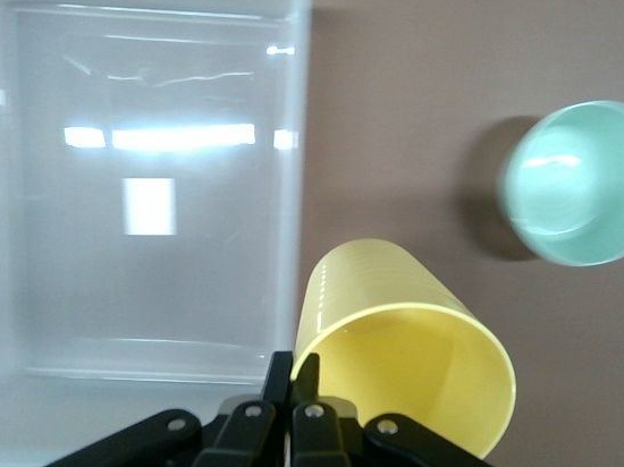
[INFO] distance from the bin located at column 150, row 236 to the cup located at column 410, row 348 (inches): 9.4
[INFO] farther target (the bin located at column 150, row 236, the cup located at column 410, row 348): bin
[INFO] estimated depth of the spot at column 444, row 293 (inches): 6.1
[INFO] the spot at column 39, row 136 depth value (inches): 13.8
